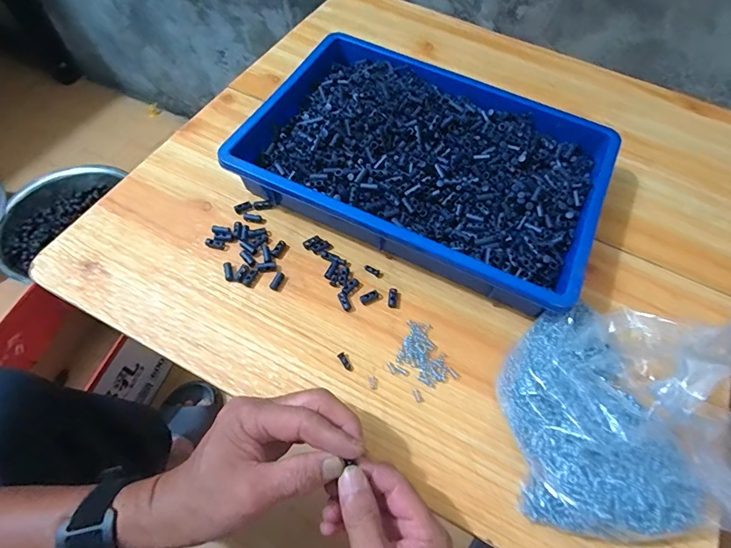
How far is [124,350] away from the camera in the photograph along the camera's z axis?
28.48 inches

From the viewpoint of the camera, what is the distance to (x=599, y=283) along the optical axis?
0.436 m

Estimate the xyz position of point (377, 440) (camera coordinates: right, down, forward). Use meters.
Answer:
(0.011, 0.141, 0.352)

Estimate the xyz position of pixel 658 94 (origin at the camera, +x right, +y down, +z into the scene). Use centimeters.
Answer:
(42.4, -25.9, 59.0)

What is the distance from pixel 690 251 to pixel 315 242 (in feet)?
1.372

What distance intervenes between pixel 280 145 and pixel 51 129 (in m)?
1.381

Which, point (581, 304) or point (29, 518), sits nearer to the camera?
point (29, 518)

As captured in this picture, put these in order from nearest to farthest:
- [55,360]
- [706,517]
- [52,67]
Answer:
[706,517] < [55,360] < [52,67]

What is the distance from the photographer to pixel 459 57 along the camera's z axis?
0.622 metres

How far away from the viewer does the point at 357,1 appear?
0.671 m

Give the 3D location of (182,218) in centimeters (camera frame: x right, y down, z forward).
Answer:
(-19.5, -5.9, 45.4)

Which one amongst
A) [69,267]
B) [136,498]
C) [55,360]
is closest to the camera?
[136,498]

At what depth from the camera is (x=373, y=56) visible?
19.88 inches

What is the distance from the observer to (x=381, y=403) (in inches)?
14.38

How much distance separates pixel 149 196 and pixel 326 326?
24.7 centimetres

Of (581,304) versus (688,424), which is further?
(581,304)

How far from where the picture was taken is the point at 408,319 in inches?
15.77

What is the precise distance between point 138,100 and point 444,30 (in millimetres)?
1017

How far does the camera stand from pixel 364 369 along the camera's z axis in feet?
1.236

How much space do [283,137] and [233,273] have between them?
161 mm

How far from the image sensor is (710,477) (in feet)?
1.027

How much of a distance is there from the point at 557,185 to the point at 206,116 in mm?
427

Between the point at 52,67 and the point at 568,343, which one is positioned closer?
the point at 568,343
